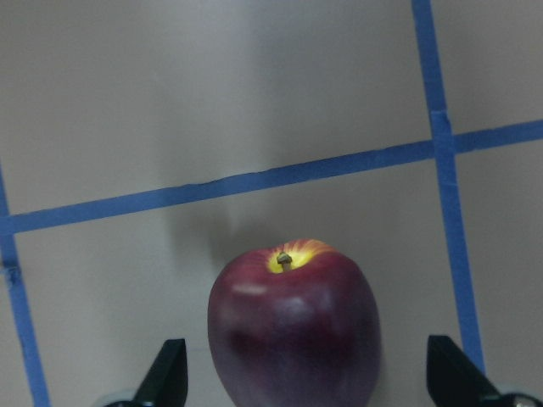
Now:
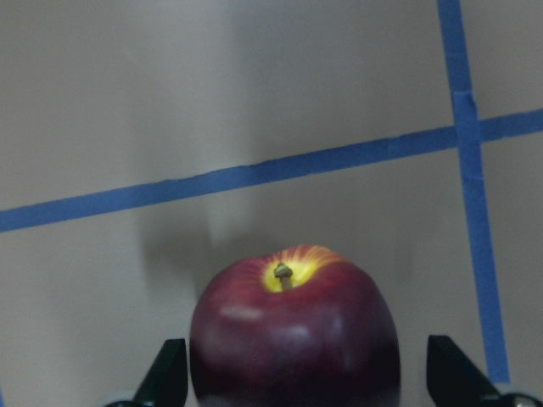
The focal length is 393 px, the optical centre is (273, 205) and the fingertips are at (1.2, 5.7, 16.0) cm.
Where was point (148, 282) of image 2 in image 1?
[173, 271]
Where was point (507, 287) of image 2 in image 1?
[480, 278]
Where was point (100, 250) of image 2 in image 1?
[133, 244]
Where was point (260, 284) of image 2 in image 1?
[265, 268]
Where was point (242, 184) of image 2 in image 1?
[251, 188]
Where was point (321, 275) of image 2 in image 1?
[315, 261]
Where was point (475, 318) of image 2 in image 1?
[452, 305]
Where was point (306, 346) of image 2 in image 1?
[301, 312]
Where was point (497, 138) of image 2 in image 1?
[469, 151]
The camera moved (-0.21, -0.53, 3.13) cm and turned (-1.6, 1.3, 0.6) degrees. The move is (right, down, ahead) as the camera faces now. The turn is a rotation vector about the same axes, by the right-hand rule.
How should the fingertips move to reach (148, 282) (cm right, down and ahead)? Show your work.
In image 1: (173, 271)
Lens distortion: small
Without the rotation = (173, 271) rotated by (1.6, -1.3, -0.6) degrees = (165, 261)
Shift in y = 261 - 282 = -21 px
Pixels from centre = 261 - 205 = 56 px
Depth = (focal length * move down - pixels from centre * move ahead) / shift = (393 * (-0.53) - 56 * 3.13) / (-21) = (-208.29 - 175.28) / (-21) = -383.57 / (-21) = 18.3 cm
Right of the camera = (x - centre x) * depth / focal length = (148 - 273) * 18.3 / 393 = -5.8 cm
Down from the camera = (y - centre y) * depth / focal length = (282 - 205) * 18.3 / 393 = 3.6 cm
From the fingertips = (right, down, depth) - fingertips = (-5.8, 3.6, 18.3) - (1.2, 5.7, 16.0) = (-7.0, -2.1, 2.3) cm
Between the fingers? no
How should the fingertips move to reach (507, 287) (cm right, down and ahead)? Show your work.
In image 1: (480, 278)
Lens distortion: small
Without the rotation = (480, 278) rotated by (1.6, -1.3, -0.6) degrees = (468, 264)
Shift in x = 468 - 507 = -39 px
Pixels from centre = 468 - 273 = 195 px
Depth = (focal length * move right - pixels from centre * move ahead) / shift = (393 * (-0.21) - 195 * 3.13) / (-39) = (-82.53 - 610.35) / (-39) = -692.88 / (-39) = 17.8 cm
Right of the camera = (x - centre x) * depth / focal length = (507 - 273) * 17.8 / 393 = 10.6 cm
Down from the camera = (y - centre y) * depth / focal length = (287 - 205) * 17.8 / 393 = 3.7 cm
From the fingertips = (right, down, depth) - fingertips = (10.6, 3.7, 17.8) - (1.2, 5.7, 16.0) = (9.4, -2.0, 1.8) cm
Between the fingers? no
